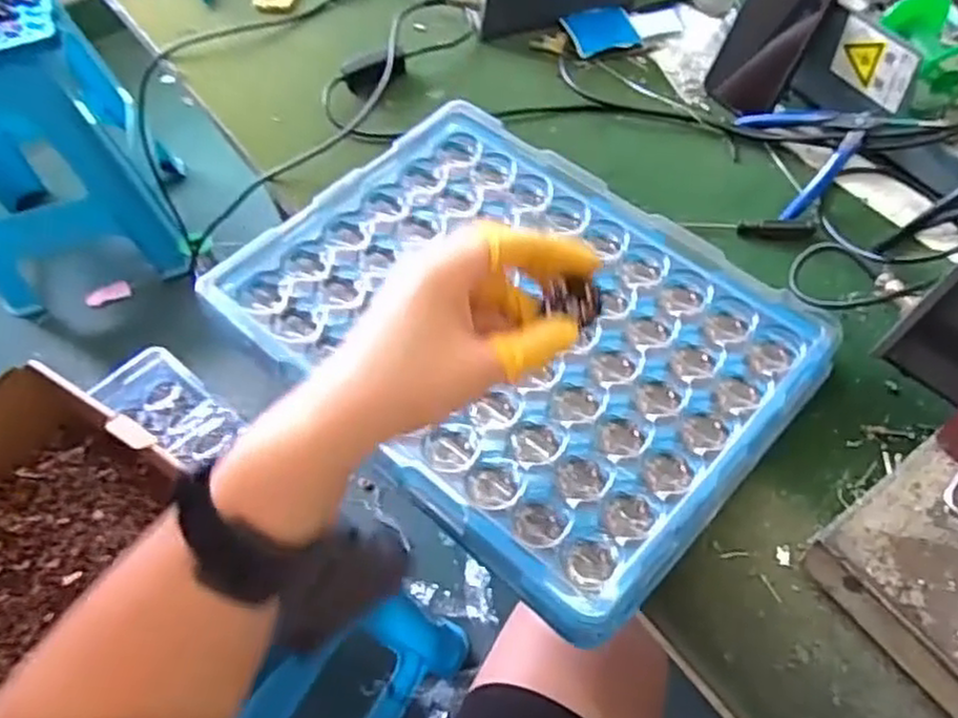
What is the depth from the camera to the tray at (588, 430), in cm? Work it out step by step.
Opposite edges: (341, 177), (725, 504)
Actual size parallel to the image plane ≈ 36.1 cm
Size in pixels = √((725 - 341)² + (504 - 177)²) = 504 px
Focal length ≈ 740 px
Depth = focal length · actual size / size in pixels = 740 · 36.1 / 504 = 53.0 cm
